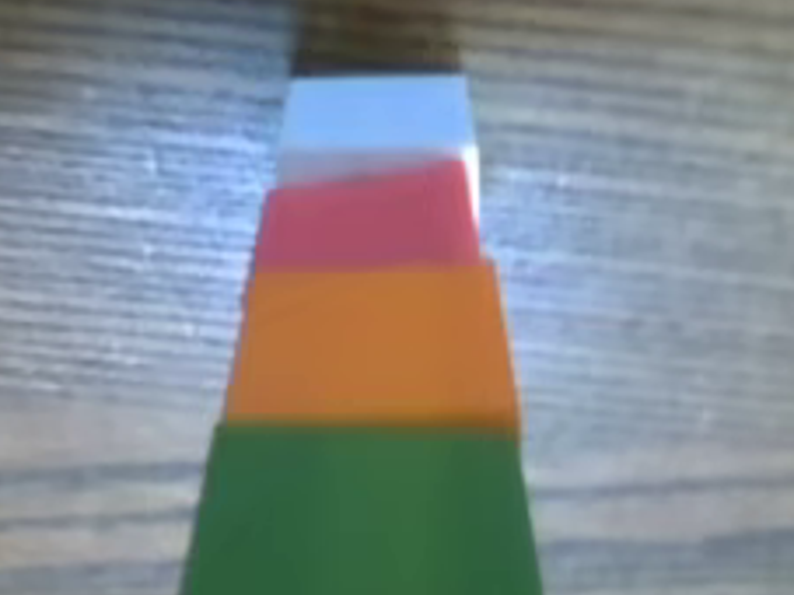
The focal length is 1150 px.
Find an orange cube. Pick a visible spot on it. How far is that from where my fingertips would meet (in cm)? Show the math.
Where the fingertips would meet: pixel (365, 483), depth ≈ 9.9 cm
Orange cube: pixel (372, 348), depth ≈ 10.6 cm
Ahead = object depth - fingertip depth = 10.6 - 9.9 = 0.7 cm
Right of the fingertips ≈ 0.1 cm
Down from the fingertips ≈ -1.0 cm
Straight-line distance = √(ahead² + right² + down²) = √(0.7² + 0.1² + (-1.0)²) = 1.2 cm
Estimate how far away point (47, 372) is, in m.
0.19
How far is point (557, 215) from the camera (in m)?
0.18
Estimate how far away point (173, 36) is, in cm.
16.6
